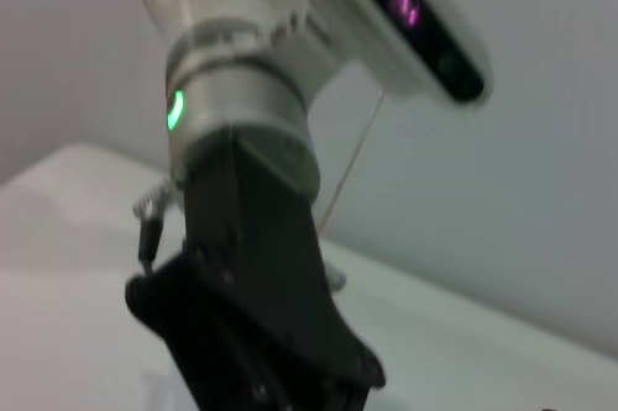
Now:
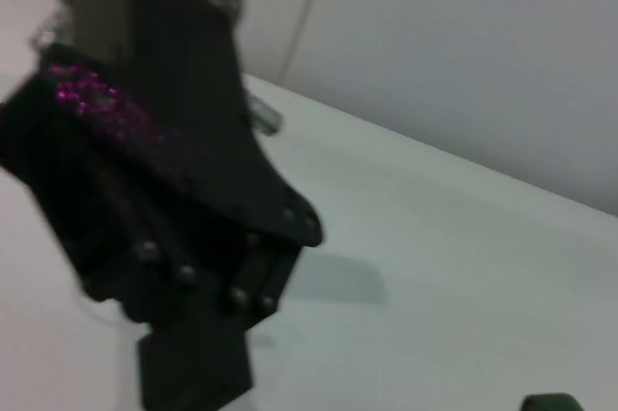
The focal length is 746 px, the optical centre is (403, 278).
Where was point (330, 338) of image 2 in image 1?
out of view
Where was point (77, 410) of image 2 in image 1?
out of view
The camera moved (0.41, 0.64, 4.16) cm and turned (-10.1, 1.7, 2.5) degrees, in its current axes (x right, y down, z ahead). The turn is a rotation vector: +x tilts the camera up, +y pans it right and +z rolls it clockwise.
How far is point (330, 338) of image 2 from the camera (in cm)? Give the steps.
In image 1: out of view, so can't triangulate
Depth: about 38.6 cm
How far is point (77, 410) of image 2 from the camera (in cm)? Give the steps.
In image 1: out of view, so can't triangulate
Depth: about 27.8 cm
